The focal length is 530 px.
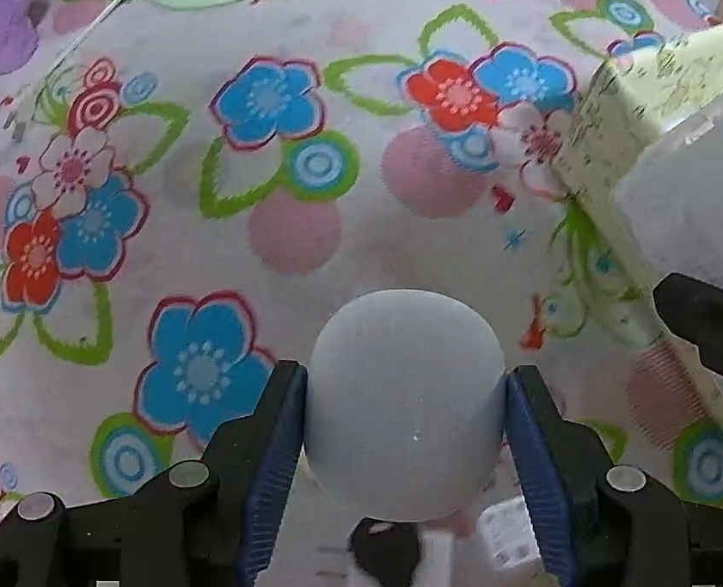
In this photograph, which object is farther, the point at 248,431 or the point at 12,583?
the point at 248,431

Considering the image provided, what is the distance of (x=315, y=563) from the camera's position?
0.779 feet

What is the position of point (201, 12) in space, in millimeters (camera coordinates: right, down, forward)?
(-133, -221, 368)

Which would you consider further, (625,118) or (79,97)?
(79,97)

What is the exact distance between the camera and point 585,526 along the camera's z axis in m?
0.07

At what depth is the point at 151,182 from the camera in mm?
314

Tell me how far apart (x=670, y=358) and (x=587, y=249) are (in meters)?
0.08

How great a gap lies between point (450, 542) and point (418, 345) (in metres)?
0.14

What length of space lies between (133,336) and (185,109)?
0.16 meters

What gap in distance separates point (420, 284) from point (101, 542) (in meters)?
0.23

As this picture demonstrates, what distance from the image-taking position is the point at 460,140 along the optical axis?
1.021 feet

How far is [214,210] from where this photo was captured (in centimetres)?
30.5

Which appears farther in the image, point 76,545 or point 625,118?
point 625,118

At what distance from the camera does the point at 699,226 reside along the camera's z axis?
113 mm

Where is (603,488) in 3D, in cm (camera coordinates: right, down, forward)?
(3.7, 3.1, 7.2)

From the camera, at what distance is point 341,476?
0.11 metres

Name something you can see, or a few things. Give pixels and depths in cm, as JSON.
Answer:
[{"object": "desk", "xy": [259, 188], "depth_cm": 30.7}, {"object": "white card", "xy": [432, 575], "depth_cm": 21.0}, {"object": "pale grey dome", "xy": [404, 399], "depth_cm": 11.3}, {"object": "small white packet", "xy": [504, 532], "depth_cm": 18.9}]

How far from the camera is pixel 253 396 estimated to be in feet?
0.88
